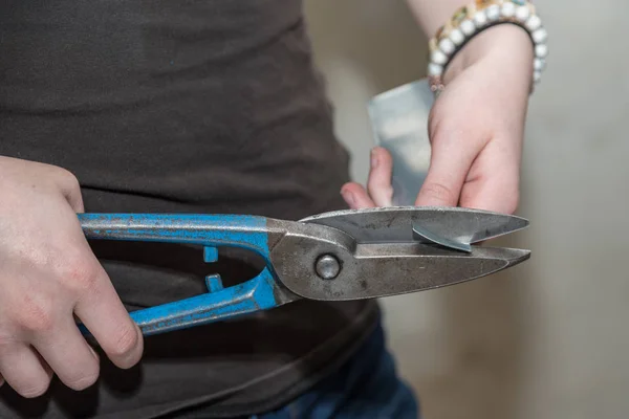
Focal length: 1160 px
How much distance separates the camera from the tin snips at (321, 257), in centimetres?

~54.1 cm

